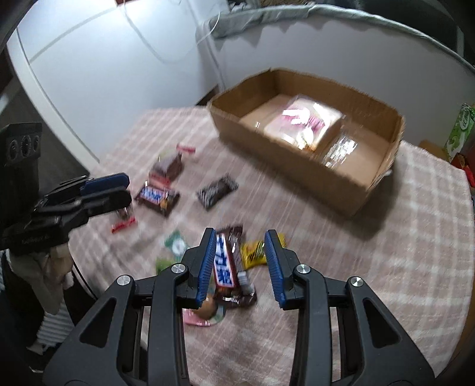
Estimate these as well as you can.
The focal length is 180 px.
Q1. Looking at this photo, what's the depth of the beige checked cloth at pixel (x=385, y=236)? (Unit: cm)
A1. 14.9

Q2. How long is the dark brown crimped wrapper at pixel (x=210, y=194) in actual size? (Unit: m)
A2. 0.051

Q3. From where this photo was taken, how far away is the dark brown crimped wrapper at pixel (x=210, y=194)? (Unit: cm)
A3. 23.1

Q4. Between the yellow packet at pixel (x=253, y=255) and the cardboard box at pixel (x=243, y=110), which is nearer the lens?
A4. yellow packet

